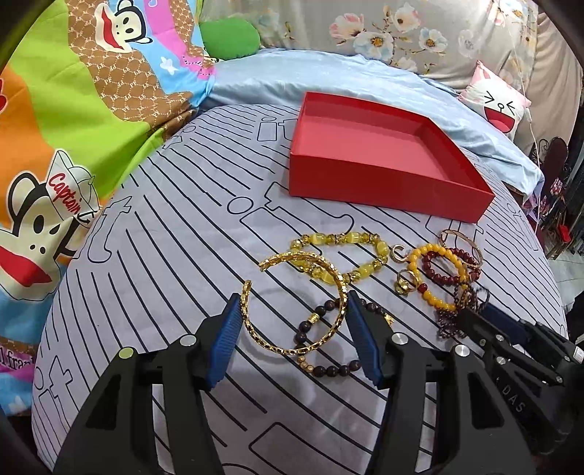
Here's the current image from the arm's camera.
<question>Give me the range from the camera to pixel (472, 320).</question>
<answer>I'd estimate 11.9 centimetres.</answer>
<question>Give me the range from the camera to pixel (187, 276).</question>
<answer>I'd estimate 16.4 centimetres.</answer>
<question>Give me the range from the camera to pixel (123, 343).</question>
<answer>I'd estimate 12.1 centimetres.</answer>
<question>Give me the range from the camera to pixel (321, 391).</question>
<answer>I'd estimate 11.7 centimetres.</answer>
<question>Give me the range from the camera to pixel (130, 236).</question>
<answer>I'd estimate 18.2 centimetres.</answer>
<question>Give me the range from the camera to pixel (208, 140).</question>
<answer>I'd estimate 30.3 centimetres.</answer>
